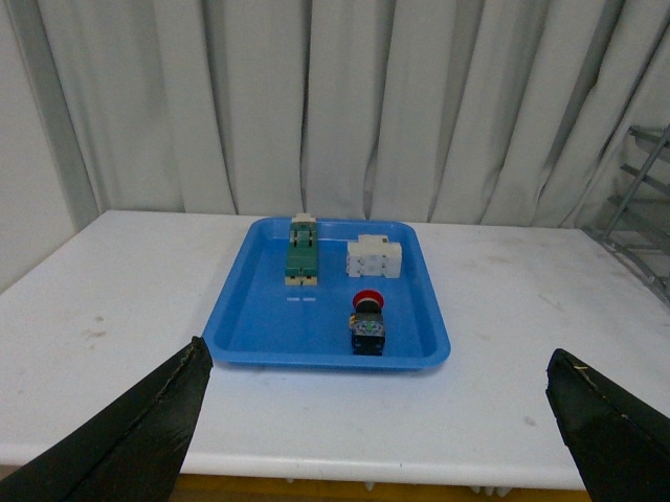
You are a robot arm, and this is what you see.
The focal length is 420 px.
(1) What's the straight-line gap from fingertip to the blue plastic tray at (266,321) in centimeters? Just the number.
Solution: 43.0
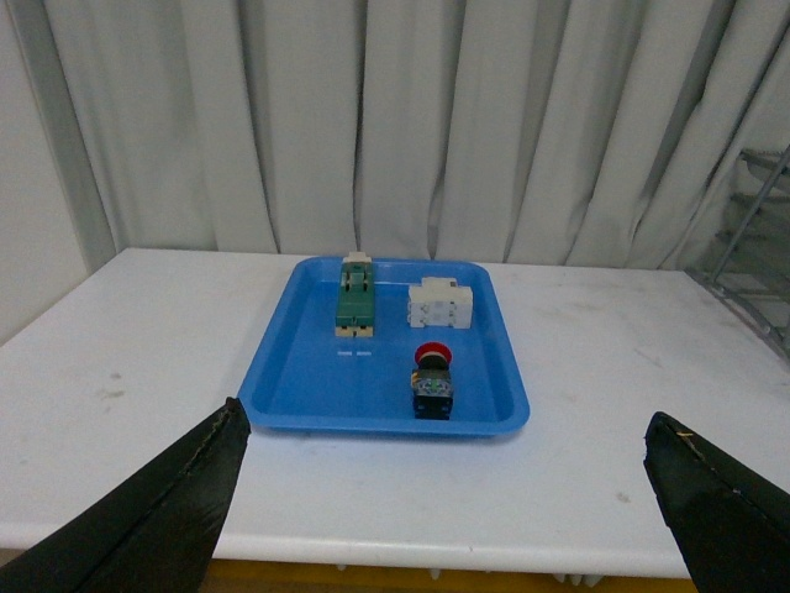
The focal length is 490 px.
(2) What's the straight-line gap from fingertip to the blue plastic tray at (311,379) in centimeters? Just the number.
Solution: 43.0
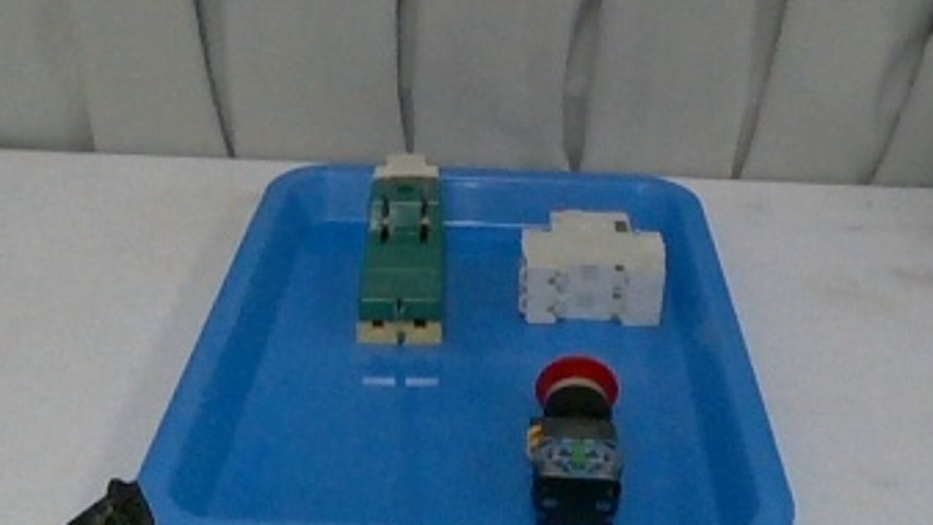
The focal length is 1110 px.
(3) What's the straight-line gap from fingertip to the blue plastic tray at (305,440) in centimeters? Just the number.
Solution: 42.9
